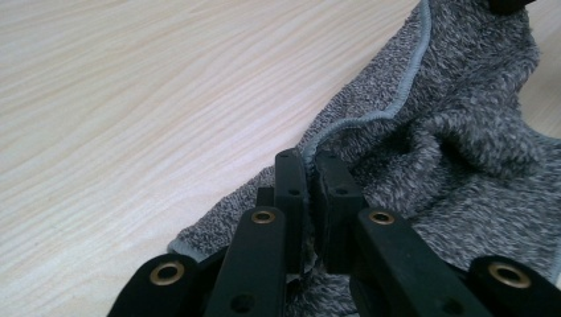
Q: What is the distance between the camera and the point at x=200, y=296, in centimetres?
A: 6.1cm
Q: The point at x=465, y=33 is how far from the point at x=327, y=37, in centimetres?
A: 11.8cm
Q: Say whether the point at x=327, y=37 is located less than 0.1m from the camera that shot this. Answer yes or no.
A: no
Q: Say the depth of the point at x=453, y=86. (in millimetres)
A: 183mm
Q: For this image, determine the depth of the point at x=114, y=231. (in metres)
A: 0.168m
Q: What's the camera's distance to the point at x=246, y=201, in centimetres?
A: 15.8cm
